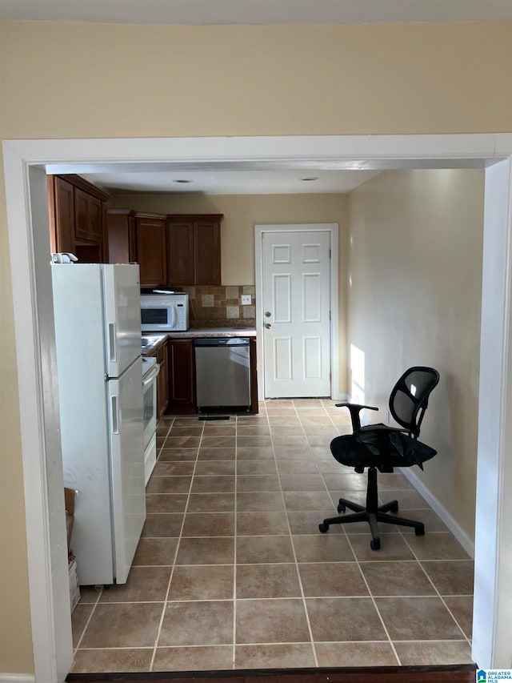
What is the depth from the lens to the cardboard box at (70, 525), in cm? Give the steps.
Edges: (65, 487), (69, 554)
Actual size across the view ~ 31.6 cm
Size in pixels = sqrt((69 - 65)**2 + (554 - 487)**2) = 67 px
Focal length ~ 570 px
Depth = focal length * actual size / size in pixels = 570 * 31.6 / 67 = 268.8 cm
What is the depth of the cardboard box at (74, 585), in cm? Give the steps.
Edges: (70, 551), (75, 609)
Actual size across the view ~ 26.9 cm
Size in pixels = sqrt((75 - 70)**2 + (609 - 551)**2) = 58 px
Depth = focal length * actual size / size in pixels = 570 * 26.9 / 58 = 264.4 cm
